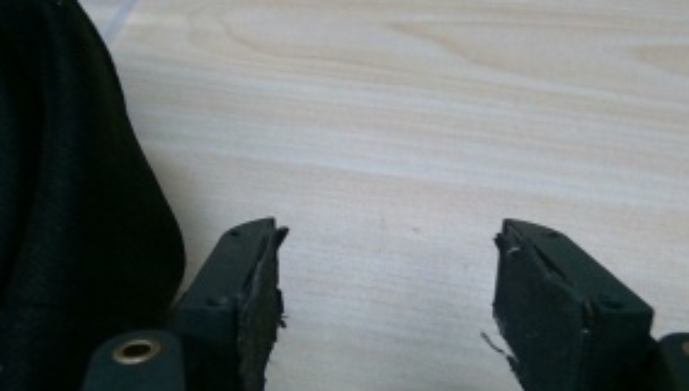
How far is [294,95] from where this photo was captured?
190mm

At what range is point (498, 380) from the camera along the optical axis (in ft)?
0.422

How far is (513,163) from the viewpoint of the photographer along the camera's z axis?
166 mm

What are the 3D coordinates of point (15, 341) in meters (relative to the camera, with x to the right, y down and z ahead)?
(-0.062, 0.027, 0.097)

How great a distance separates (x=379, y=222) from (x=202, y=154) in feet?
0.216

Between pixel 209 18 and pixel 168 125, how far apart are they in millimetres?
57

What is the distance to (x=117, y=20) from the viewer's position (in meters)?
0.225

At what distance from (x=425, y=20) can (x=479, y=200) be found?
84 mm

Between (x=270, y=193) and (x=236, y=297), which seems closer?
(x=236, y=297)

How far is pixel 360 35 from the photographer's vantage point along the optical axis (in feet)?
0.673

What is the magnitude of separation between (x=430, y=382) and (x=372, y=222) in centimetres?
4.9

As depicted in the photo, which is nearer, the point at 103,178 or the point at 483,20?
the point at 103,178

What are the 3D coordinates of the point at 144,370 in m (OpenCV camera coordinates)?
(-0.024, 0.021, 0.062)

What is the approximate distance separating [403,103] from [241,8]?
0.085 metres

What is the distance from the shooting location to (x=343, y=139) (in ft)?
0.580

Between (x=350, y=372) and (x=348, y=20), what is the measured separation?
13.7 centimetres

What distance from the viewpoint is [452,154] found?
170 mm

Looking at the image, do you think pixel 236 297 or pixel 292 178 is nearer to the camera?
pixel 236 297

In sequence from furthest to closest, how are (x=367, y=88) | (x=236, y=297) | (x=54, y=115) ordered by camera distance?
(x=367, y=88) → (x=54, y=115) → (x=236, y=297)

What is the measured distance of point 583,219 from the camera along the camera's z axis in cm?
15.2

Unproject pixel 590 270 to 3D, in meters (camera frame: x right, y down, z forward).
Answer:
(0.037, 0.011, 0.079)

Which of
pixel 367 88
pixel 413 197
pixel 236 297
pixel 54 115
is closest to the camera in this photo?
pixel 236 297

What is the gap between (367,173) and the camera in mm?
168
